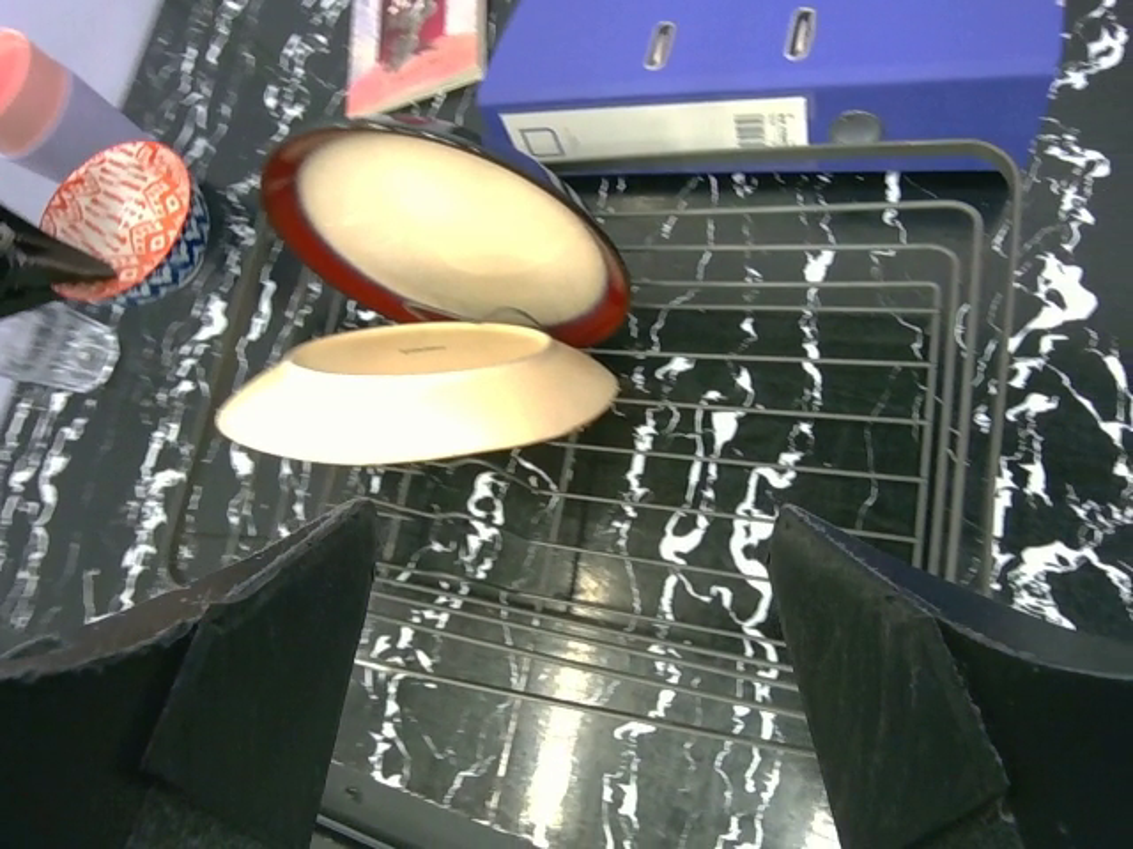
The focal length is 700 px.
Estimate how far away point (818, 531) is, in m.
0.122
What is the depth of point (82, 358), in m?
0.603
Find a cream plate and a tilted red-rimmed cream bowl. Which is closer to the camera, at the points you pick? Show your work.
Cream plate: pixel (408, 400), depth: about 28.8 cm
Tilted red-rimmed cream bowl: pixel (443, 221), depth: about 35.3 cm
Compare the depths: 28.8 < 35.3
Answer: cream plate
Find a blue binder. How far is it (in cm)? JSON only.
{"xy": [763, 61], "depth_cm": 37.3}
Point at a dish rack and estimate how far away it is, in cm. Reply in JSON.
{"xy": [831, 443], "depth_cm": 38.2}
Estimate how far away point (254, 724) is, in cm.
9.5
